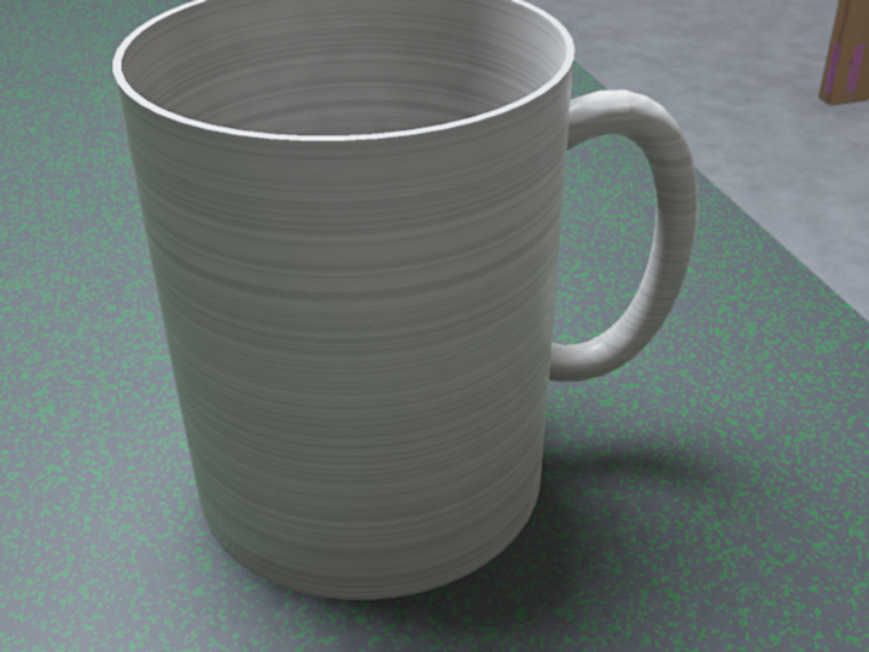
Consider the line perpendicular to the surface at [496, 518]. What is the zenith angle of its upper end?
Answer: ~89°
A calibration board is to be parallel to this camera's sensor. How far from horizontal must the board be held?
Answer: ~55°
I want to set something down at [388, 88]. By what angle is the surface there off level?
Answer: ~90°
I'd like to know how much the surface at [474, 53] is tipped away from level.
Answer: ~90°
